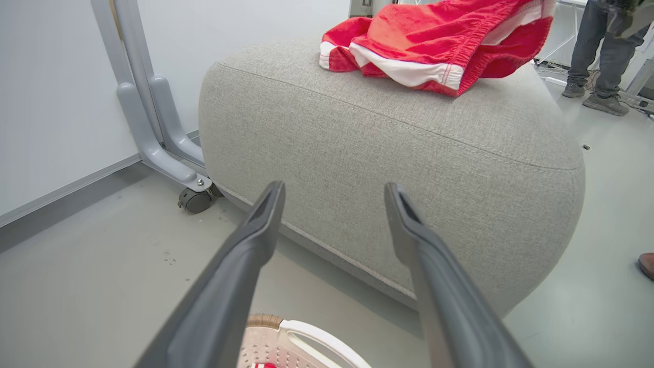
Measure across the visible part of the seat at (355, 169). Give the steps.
Actual span ≈ 51.5 cm
Opposite edges: (203, 150), (583, 199)
Apparent span = √((583 - 203)² + (199 - 150)²) = 383 px
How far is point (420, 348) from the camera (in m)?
0.387
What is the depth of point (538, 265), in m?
0.254
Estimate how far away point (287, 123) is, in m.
0.317
